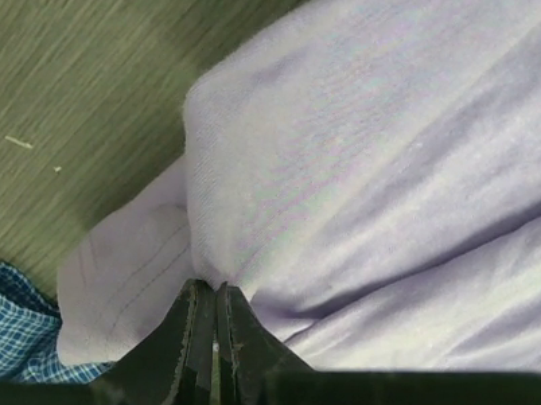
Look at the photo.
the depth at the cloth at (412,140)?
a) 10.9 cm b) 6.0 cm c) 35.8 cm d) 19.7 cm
d)
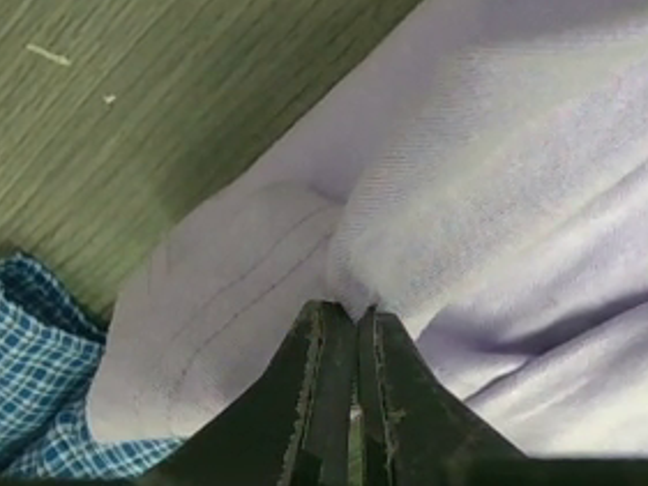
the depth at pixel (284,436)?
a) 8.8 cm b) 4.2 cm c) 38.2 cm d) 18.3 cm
a)
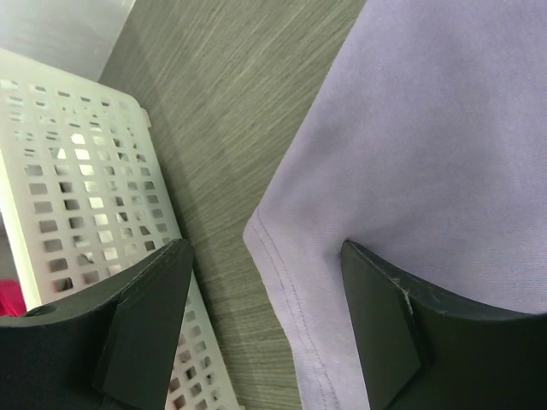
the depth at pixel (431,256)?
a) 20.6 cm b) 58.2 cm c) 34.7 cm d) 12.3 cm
d)
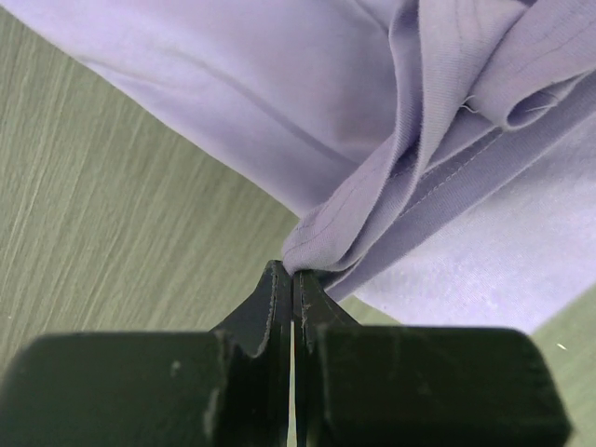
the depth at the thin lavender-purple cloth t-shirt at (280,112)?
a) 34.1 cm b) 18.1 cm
b)
